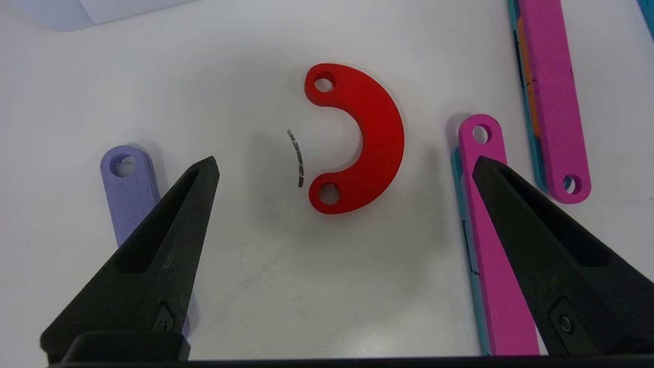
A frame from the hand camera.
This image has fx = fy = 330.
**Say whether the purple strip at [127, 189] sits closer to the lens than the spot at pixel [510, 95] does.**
Yes.

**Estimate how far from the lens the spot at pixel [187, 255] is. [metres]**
It's 0.091 metres away.

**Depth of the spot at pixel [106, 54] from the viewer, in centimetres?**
Approximately 15.1 centimetres.

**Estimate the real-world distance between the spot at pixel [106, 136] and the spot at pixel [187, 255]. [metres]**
My estimate is 0.092 metres.

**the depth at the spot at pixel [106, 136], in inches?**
Around 5.8 inches.

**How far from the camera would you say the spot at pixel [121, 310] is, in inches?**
The camera is 2.6 inches from the spot at pixel [121, 310].

